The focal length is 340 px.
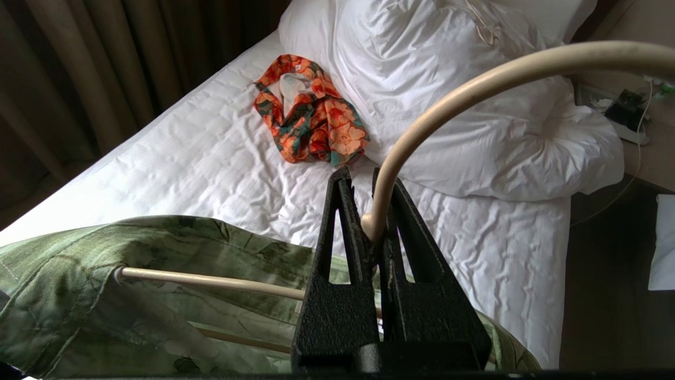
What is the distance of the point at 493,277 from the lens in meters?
0.81

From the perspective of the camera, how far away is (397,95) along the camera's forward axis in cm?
88.2

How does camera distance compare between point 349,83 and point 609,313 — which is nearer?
point 349,83

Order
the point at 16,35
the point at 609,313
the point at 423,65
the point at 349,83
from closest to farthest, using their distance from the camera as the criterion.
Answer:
the point at 423,65 → the point at 349,83 → the point at 16,35 → the point at 609,313

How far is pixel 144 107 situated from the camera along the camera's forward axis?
1609mm

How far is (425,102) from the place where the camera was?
85.7 cm

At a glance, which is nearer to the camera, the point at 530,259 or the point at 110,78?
the point at 530,259

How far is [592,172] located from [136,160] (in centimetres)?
124.6

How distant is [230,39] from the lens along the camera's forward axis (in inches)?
73.89

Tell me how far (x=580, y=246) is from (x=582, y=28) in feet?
3.54

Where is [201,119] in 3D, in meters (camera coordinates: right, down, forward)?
(-0.396, -0.207, 0.980)

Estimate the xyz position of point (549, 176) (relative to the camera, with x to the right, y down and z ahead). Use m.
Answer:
(0.571, -0.038, 0.914)

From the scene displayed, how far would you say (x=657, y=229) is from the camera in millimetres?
1177

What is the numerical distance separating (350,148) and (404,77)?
225 millimetres

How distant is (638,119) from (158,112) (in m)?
2.14

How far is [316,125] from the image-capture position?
2.969ft

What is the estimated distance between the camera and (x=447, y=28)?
0.83 meters

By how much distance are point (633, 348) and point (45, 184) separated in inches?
97.27

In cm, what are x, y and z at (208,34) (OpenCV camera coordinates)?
(-68.4, -81.9, 176.9)

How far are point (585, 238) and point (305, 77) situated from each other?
67.20 inches

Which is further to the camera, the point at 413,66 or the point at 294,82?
the point at 294,82

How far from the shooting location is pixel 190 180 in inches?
33.51

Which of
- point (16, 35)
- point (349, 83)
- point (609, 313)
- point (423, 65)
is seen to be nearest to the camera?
point (423, 65)
